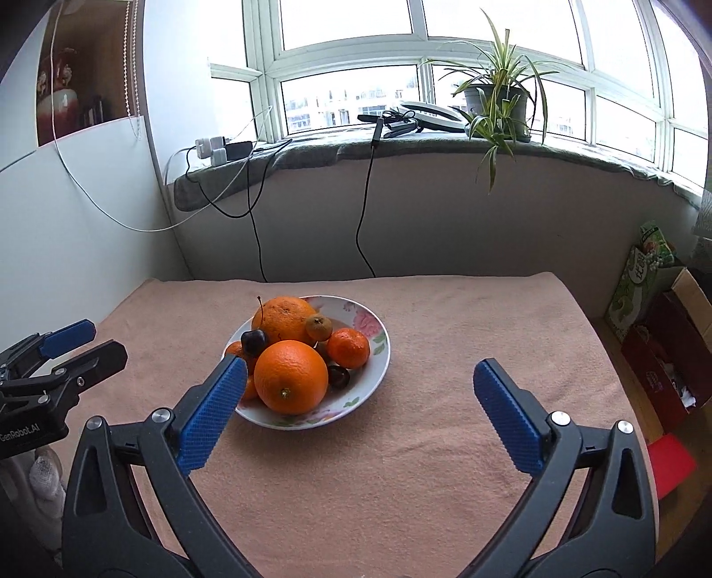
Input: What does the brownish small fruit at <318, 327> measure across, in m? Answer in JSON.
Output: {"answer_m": 0.026}
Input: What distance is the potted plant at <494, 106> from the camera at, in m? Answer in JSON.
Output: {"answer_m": 0.318}
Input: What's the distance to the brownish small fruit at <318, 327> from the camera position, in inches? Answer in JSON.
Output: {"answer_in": 10.0}
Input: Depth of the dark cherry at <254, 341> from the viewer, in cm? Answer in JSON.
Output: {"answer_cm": 23.1}
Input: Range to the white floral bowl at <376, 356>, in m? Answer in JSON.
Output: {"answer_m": 0.257}
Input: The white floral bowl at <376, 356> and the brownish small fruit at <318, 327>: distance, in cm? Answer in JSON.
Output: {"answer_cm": 6.2}
